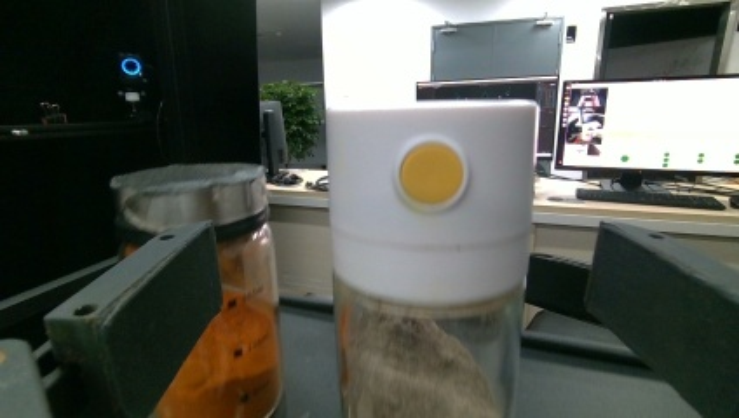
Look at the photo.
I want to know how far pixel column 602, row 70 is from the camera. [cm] Pixel column 602, row 70 sits about 264.4 centimetres away.
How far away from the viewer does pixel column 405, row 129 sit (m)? It's about 0.097 metres away.
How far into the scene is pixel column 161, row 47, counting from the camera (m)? About 1.311 metres.
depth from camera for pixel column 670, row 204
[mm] Depth: 1295 millimetres.
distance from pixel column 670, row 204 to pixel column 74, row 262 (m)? It's about 1.962 metres.
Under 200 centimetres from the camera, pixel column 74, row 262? yes
